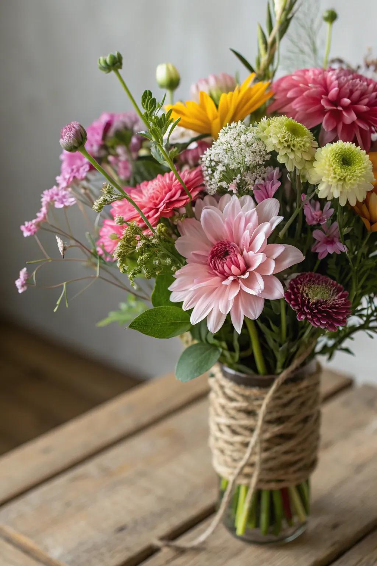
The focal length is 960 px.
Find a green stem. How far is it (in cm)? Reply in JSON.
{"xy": [115, 184], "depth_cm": 70.8}
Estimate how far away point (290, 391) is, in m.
0.834
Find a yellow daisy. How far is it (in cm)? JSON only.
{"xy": [225, 108], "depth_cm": 75.8}
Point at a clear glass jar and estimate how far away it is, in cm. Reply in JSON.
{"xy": [266, 502], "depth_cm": 86.4}
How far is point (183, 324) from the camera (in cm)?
76.5
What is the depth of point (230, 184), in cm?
71.1
